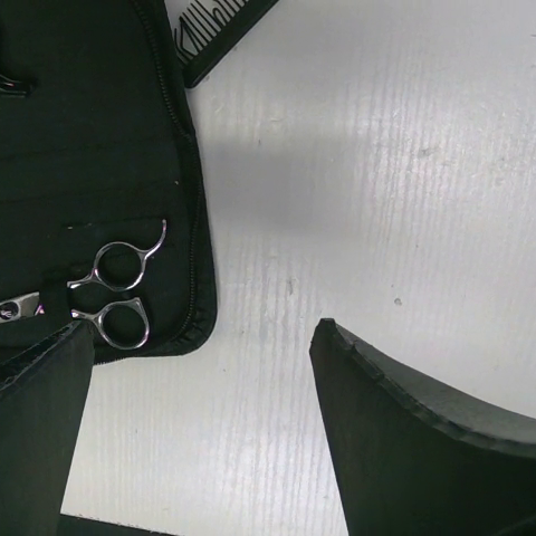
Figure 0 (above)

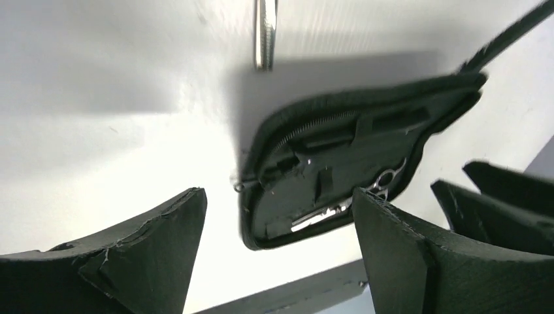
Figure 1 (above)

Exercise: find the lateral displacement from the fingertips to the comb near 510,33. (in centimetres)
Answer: Right 24.9 centimetres.
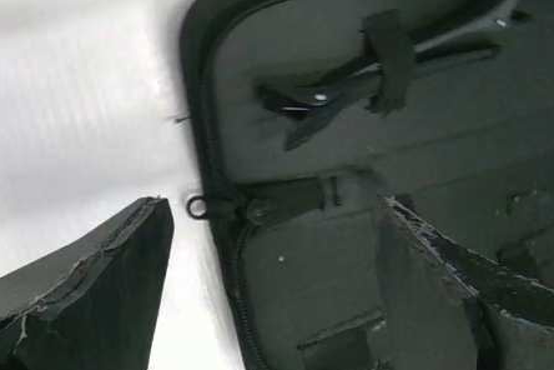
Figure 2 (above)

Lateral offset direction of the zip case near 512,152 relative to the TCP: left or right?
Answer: Right.
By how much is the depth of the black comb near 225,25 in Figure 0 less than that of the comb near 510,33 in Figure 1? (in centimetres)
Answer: 8.8 centimetres.
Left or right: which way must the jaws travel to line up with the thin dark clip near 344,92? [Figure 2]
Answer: Right.
